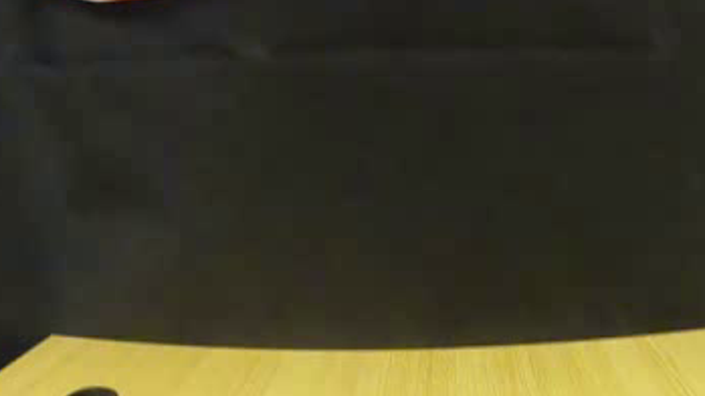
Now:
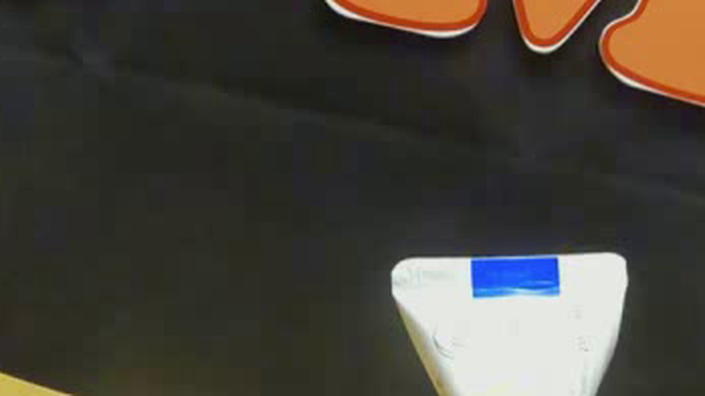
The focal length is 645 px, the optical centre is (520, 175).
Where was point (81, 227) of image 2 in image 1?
[274, 196]
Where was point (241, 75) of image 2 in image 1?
[395, 27]
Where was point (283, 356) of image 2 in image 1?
[490, 273]
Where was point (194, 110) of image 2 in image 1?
[360, 66]
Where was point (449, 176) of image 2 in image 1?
[606, 81]
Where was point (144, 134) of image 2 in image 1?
[317, 98]
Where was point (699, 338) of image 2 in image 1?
out of view
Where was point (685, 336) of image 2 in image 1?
out of view
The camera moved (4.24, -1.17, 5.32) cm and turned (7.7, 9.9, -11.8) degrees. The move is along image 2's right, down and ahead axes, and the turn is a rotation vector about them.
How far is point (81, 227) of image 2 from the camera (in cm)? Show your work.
Match in image 1: (274, 196)
Lens distortion: too large to triangulate
Depth by eye ~ 42.7 cm
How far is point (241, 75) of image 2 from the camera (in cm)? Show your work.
Match in image 1: (395, 27)
Lens distortion: too large to triangulate
Depth by eye ~ 43.8 cm
